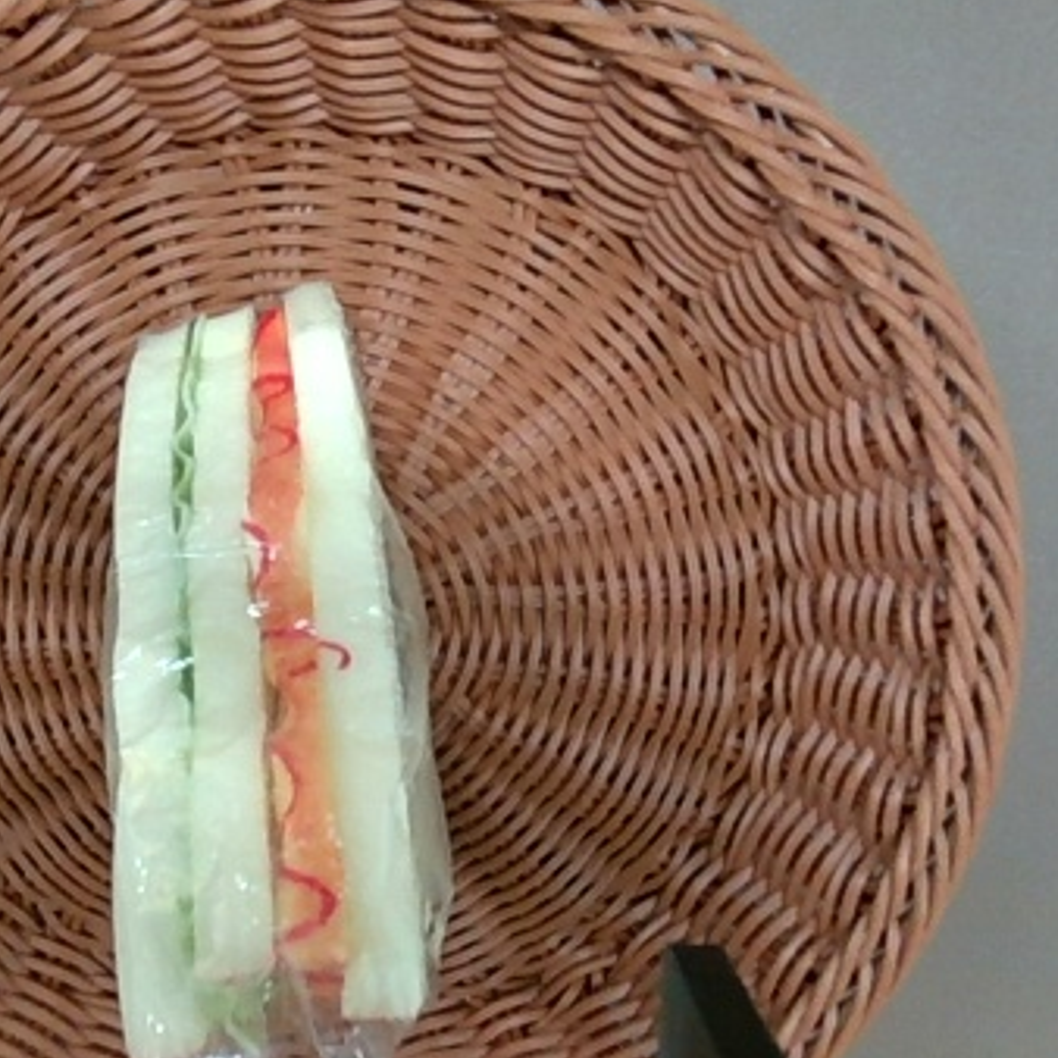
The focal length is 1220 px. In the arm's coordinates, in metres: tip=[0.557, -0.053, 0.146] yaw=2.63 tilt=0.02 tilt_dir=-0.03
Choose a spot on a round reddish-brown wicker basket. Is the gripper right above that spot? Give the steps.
Round reddish-brown wicker basket: pixel (558, 571)
Spot straight below the gripper: (327, 876)
Gap right in the image: about 0.047 m
Gap up in the image: about 0.030 m
Image right, in the arm's axes = (cos(yaw), sin(yaw)) = (cos(2.63), sin(2.63)) = (-0.872, 0.490)
Image up, in the arm's axes = (-sin(yaw), cos(yaw)) = (-0.490, -0.872)
Move = gap right * image right + gap up * image up = 0.047 * (-0.872, 0.490) + 0.030 * (-0.490, -0.872) = (-0.056, -0.003) m
Goal = tip + move = (0.557, -0.053) + (-0.056, -0.003) = (0.501, -0.056) m
Distance to move = sqrt((-0.056)^2 + (-0.003)^2) = 0.056 m
Lined up (within 0.02 m)? 0.056 >= 0.02, so no
